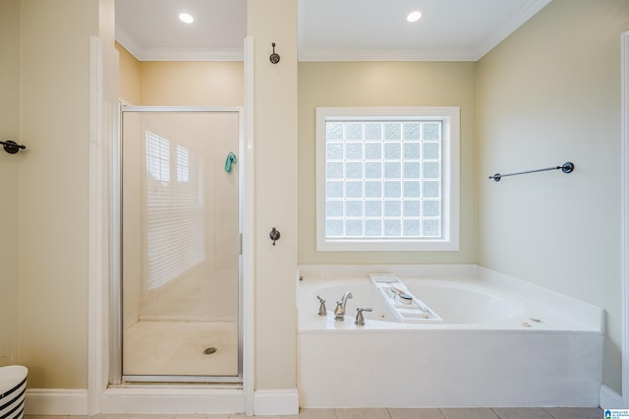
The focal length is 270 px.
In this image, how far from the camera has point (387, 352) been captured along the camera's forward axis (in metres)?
1.53

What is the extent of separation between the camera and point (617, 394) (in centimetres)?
144

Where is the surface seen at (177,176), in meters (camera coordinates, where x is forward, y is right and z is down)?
(1.79, -0.90, -0.22)

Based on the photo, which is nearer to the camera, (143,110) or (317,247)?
(143,110)

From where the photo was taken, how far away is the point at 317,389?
5.05 feet

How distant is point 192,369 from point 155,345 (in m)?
0.30

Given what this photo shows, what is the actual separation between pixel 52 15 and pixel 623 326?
3.48 meters

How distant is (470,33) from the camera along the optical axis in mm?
2215

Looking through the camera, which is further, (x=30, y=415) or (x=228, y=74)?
(x=228, y=74)

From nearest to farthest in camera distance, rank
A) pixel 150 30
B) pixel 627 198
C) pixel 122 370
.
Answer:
pixel 627 198 < pixel 122 370 < pixel 150 30

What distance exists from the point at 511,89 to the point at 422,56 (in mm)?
783

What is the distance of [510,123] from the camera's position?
2.13 m

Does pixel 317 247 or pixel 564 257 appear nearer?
pixel 564 257

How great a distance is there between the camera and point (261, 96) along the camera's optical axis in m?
1.51

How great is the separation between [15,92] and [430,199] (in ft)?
9.96

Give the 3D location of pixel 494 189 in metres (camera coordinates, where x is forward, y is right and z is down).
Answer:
(2.30, 1.53, -0.17)

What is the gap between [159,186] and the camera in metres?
1.76

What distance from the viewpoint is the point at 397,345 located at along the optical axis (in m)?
1.54

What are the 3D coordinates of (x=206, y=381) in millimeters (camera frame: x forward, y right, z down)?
(1603, -635, 1013)

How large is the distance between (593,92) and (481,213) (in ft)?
3.85

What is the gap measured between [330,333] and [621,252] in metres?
1.58

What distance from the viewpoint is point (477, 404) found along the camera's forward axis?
154cm

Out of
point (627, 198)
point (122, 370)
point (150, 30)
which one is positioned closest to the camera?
point (627, 198)
